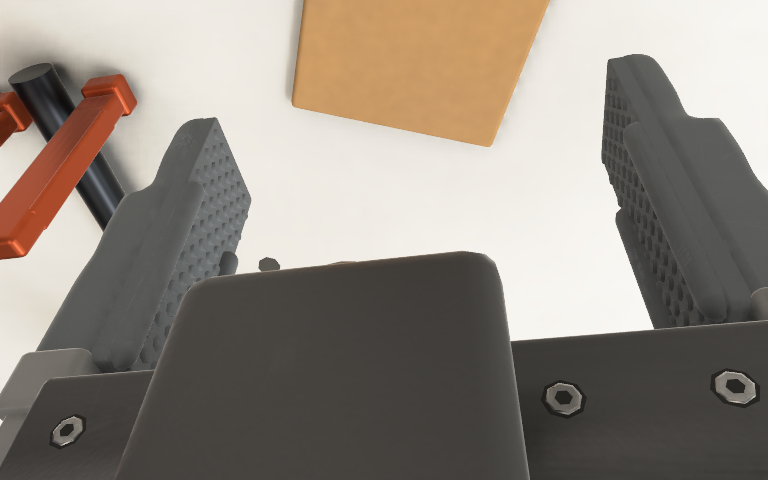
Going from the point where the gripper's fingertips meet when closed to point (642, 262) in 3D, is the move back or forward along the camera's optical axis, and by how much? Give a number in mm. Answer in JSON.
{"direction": "back", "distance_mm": 34}

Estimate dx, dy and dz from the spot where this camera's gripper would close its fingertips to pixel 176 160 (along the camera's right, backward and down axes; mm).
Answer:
(-55, 16, 8)

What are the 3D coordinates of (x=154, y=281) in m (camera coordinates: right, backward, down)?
(-0.043, -0.112, 0.008)

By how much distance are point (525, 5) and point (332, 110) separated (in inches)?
3.07

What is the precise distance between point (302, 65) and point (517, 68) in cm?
7.7

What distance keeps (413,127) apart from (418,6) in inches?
1.85

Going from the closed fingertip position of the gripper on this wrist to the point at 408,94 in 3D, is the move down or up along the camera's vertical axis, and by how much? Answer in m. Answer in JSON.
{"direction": "up", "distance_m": 0.027}

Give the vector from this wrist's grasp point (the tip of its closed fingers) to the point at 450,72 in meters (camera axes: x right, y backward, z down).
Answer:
(0.017, -0.062, -0.033)

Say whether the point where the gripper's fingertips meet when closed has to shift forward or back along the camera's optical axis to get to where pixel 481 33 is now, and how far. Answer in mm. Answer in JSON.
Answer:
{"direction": "forward", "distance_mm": 51}

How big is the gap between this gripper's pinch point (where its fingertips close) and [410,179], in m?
0.101

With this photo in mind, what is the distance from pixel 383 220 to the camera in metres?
0.273

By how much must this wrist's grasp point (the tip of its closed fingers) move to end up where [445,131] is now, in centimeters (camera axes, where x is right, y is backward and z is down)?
(1.7, -7.9, -1.5)

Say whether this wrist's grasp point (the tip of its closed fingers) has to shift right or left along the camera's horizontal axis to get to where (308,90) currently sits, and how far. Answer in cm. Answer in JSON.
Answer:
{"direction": "left", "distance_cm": 3.5}

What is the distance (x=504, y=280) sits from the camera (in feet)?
0.973

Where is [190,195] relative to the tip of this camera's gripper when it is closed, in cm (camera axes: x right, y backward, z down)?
(-4.9, 2.5, 1.7)

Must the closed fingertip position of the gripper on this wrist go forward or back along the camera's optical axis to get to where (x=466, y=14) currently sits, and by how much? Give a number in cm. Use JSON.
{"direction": "forward", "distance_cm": 4.7}

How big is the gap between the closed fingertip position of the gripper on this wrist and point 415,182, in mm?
103

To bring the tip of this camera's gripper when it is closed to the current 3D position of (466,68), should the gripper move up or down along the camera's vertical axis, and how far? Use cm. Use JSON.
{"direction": "up", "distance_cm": 3.4}

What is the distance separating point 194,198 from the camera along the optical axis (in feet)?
0.430

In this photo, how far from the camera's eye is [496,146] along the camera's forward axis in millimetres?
244
